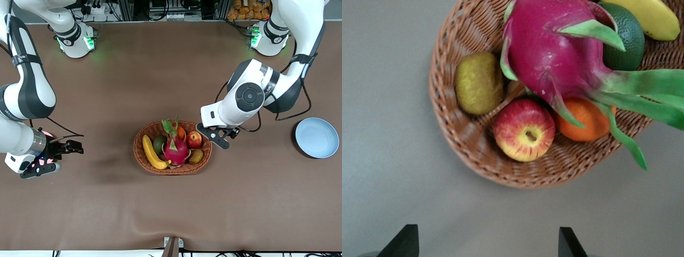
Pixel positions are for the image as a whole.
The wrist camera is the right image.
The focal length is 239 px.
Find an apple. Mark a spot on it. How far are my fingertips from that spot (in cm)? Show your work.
Where the fingertips would meet: at (488, 240), depth: about 16.4 cm
Apple: at (524, 130), depth: about 26.5 cm
Forward = object depth - fingertip depth = 26.5 - 16.4 = 10.1 cm
Right of the fingertips: about 3.4 cm
Down from the fingertips: about -8.4 cm
Straight-line distance = sqrt(forward^2 + right^2 + down^2) = sqrt(10.1^2 + 3.4^2 + (-8.4)^2) = 13.6 cm
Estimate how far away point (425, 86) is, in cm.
31.2
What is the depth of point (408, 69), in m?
0.305
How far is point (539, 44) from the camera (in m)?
0.221
